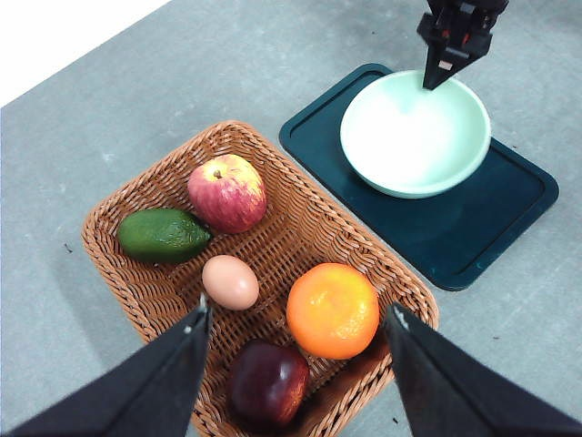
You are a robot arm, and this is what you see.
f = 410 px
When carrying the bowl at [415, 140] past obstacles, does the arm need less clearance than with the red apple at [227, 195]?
no
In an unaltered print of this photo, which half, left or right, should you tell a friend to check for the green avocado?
left
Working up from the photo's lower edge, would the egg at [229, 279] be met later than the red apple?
no
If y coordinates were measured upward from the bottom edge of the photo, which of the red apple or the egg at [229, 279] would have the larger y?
the red apple
